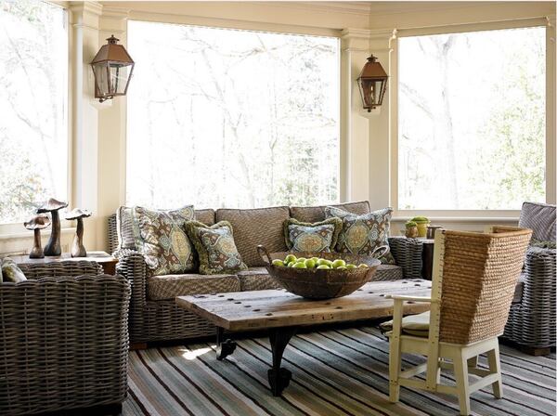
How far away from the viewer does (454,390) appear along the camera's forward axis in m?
3.21

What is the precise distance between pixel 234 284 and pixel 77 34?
2.25 metres

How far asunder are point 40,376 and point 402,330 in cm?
172

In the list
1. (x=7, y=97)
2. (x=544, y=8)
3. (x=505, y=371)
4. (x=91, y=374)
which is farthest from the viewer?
(x=544, y=8)

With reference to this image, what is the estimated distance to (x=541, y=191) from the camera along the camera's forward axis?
19.3 ft

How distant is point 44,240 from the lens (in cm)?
490

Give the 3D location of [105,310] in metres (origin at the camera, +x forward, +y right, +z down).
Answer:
(3.12, -0.79, 0.47)

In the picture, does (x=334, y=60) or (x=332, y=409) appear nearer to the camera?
(x=332, y=409)

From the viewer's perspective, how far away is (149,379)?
3787mm

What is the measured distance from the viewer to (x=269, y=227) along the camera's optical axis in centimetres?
544

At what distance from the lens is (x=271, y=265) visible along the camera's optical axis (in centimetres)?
373

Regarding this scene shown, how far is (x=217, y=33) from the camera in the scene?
584 centimetres

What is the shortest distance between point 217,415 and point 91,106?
2.90 meters

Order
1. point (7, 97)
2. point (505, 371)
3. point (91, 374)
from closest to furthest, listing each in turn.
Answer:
1. point (91, 374)
2. point (505, 371)
3. point (7, 97)

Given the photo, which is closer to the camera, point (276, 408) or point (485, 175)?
point (276, 408)

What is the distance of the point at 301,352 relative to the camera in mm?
4387

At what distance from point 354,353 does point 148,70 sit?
2.84 meters

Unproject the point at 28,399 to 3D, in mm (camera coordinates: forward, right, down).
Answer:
(3008, -1097, 841)

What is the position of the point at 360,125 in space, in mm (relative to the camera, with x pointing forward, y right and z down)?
(6145, 736, -736)

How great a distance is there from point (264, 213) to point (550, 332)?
2.31 metres

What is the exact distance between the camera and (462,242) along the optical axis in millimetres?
3104

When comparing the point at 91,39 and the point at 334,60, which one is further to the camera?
the point at 334,60

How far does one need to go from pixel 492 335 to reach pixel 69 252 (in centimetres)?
312
